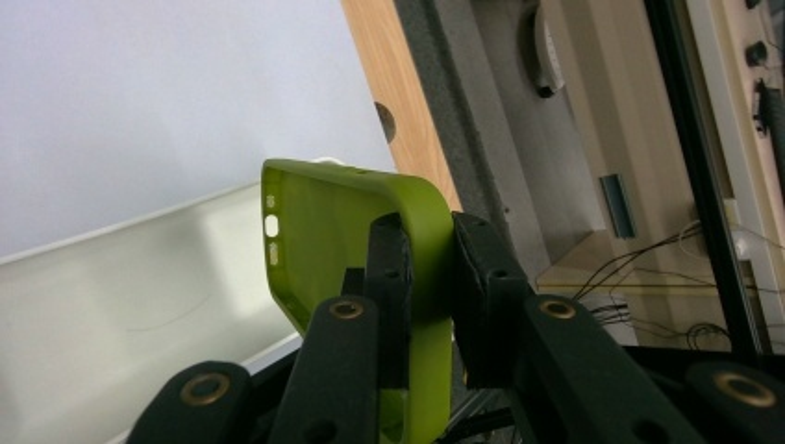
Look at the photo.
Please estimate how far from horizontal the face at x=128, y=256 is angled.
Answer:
2 deg
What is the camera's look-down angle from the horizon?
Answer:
50 deg
